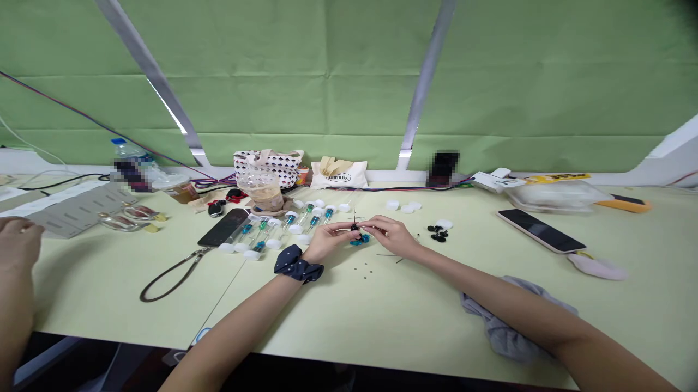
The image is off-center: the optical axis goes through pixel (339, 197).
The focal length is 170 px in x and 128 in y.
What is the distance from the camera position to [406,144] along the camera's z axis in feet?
2.013

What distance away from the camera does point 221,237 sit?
446mm

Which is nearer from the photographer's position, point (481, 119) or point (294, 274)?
point (294, 274)

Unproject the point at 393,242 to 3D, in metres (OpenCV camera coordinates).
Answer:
(0.098, 0.109, 0.313)

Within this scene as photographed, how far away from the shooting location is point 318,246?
0.330m

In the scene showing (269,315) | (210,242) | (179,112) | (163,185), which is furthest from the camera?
(179,112)

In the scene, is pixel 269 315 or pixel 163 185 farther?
pixel 163 185

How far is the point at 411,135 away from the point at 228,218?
67.6 cm

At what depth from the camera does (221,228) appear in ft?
1.550

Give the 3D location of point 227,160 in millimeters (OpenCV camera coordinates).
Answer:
(-424, -185, 653)

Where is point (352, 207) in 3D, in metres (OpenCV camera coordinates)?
(0.041, 0.041, 0.529)

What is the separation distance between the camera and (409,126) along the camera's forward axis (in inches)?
22.48

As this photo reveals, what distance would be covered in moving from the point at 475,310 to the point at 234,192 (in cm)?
71.8

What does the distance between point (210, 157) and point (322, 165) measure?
0.435 metres

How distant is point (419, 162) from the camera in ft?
1.981

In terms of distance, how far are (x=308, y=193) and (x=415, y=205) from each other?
1.137ft

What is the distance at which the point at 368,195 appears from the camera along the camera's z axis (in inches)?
22.81

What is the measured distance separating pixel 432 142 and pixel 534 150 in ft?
1.011

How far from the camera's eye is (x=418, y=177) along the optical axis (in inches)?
25.13

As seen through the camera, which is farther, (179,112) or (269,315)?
(179,112)

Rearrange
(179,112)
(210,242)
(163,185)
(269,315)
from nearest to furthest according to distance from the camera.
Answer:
(269,315), (210,242), (163,185), (179,112)

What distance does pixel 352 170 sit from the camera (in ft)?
1.968

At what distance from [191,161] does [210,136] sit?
0.170m
